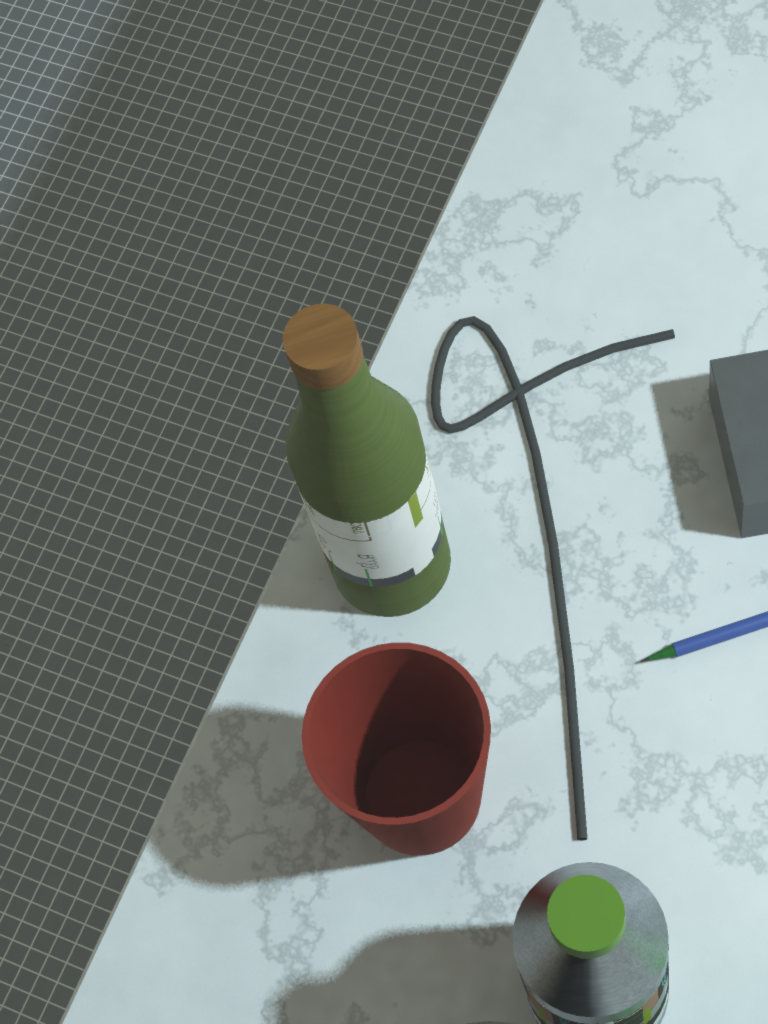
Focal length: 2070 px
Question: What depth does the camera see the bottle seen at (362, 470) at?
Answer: 882 mm

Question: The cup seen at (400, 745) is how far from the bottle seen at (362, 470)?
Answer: 168 mm

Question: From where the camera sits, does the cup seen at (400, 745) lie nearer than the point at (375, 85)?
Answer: yes

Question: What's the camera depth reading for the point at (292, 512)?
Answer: 1852 mm

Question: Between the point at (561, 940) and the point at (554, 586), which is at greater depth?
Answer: the point at (554, 586)

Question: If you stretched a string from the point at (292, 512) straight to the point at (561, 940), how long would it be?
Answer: 1079 mm

